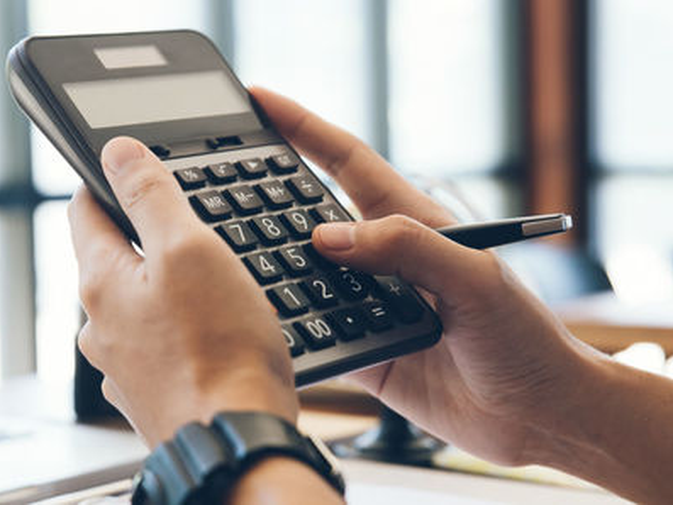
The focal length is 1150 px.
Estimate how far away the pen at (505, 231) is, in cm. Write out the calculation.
Opposite edges: (445, 237), (572, 221)
Actual span parallel to the image plane ≈ 7.1 cm
Span in the image = √((572 - 445)² + (237 - 221)²) = 128 px
Distance from the camera = focal length × actual span / span in the image = 1150 × 7.1 / 128 = 63.8 cm
